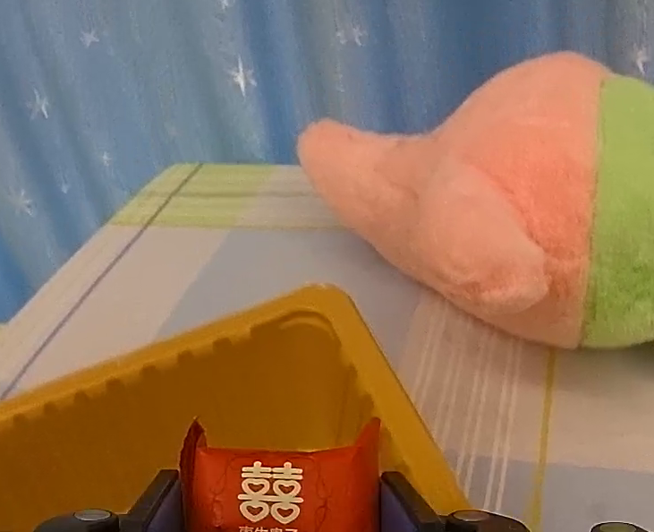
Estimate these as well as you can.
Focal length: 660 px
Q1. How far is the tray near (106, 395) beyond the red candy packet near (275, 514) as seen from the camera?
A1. 0.133 m

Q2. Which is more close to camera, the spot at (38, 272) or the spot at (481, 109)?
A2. the spot at (481, 109)

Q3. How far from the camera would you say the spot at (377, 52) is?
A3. 0.522 m

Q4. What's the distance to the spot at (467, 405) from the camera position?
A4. 0.308 m

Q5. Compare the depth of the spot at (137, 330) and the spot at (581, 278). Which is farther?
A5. the spot at (137, 330)

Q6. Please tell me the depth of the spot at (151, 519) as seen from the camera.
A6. 0.100 m

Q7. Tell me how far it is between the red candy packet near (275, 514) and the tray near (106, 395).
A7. 0.155 m

